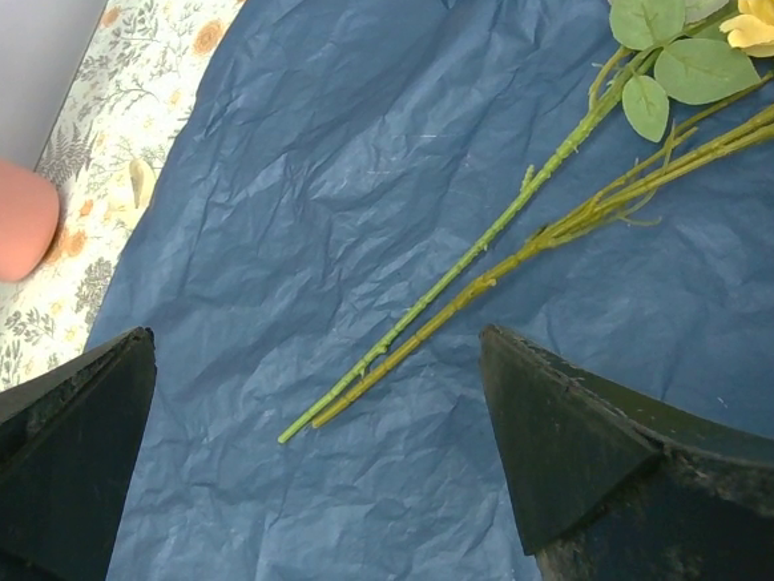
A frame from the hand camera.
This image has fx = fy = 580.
[request] If I push the small cream scrap near (x=138, y=182) from its right side, will it move toward the centre or away from the centre of the photo?
[reply] Away from the centre
[request] Would the NumPy slice img[:, img.shape[1] // 2:] include the small cream scrap near (x=138, y=182)?
[reply] No
